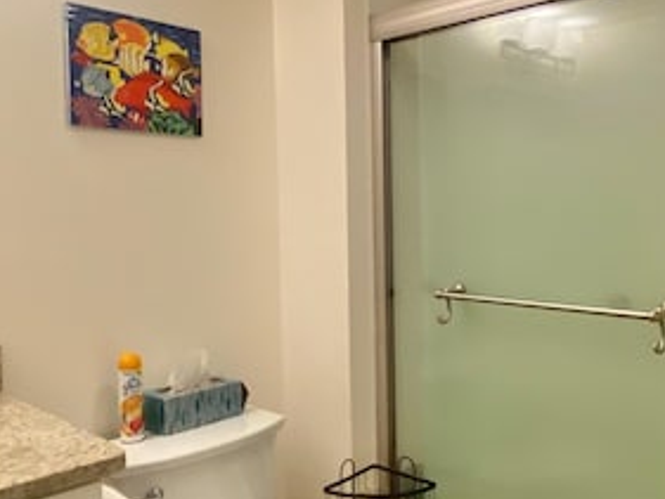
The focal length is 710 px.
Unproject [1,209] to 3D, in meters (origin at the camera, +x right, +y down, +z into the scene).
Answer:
(-0.68, -0.08, 1.45)

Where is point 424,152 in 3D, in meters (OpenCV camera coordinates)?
(0.26, -0.27, 2.02)

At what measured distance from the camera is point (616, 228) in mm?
1737

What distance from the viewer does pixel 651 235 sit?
168cm

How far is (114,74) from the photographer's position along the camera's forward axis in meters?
1.62

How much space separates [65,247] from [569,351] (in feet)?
4.13

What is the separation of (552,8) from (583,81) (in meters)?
0.21

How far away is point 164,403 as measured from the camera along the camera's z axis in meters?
1.57

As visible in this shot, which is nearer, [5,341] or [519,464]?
[5,341]

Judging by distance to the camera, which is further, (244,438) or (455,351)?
(455,351)

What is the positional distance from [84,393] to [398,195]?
3.21 ft

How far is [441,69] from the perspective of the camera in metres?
1.95

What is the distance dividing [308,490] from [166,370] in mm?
552

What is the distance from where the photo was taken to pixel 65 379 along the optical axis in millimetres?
1548

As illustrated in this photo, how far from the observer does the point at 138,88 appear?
1.66 metres

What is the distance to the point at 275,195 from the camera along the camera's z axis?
1974 millimetres

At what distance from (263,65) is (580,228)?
93cm

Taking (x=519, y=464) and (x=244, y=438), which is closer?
(x=244, y=438)

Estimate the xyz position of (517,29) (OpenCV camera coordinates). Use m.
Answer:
(0.45, -0.54, 1.80)

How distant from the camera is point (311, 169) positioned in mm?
1912

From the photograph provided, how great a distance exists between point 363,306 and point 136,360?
2.03 ft
